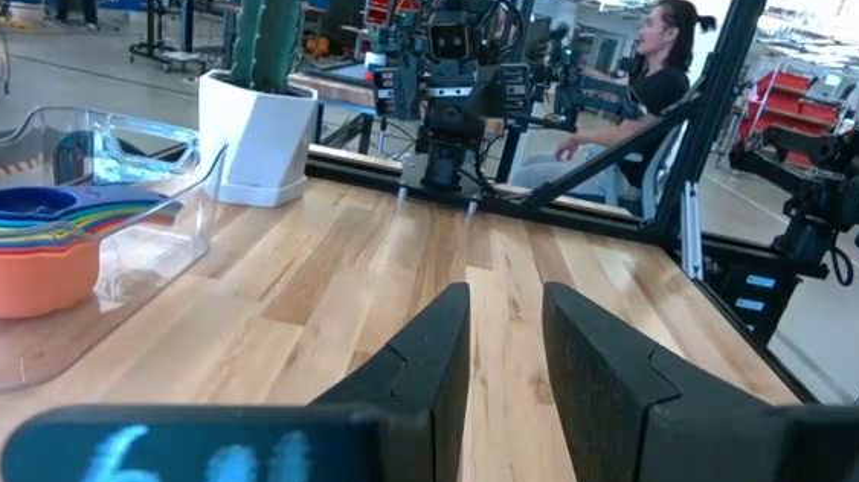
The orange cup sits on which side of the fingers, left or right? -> left
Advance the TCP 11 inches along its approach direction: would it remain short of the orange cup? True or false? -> false
